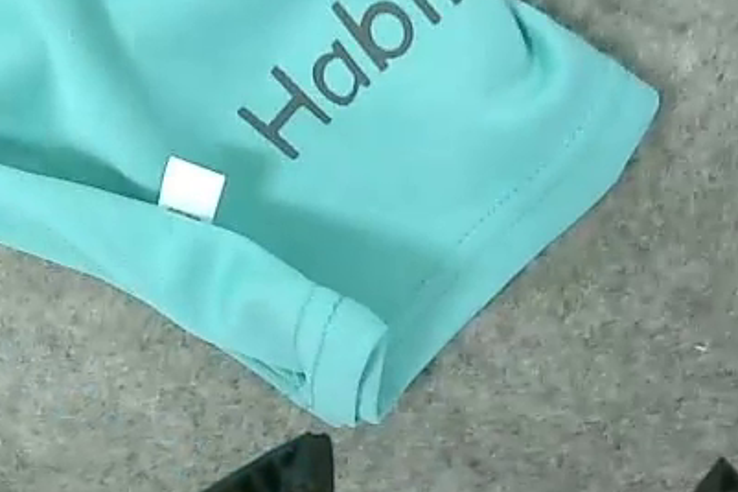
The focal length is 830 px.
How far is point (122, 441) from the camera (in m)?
0.24
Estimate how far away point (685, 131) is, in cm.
22.1
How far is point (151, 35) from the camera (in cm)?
19.3
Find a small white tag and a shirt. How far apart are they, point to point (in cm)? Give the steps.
Small white tag: pixel (190, 187), depth ≈ 19.9 cm
Shirt: pixel (59, 87), depth ≈ 19.7 cm
Difference in the image plane ≈ 3.8 cm
Depth difference = 19.9 − 19.7 = 0.2 cm
Distance = √(difference in the image plane² + depth difference²) = √(3.8² + 0.2²) = 3.8 cm
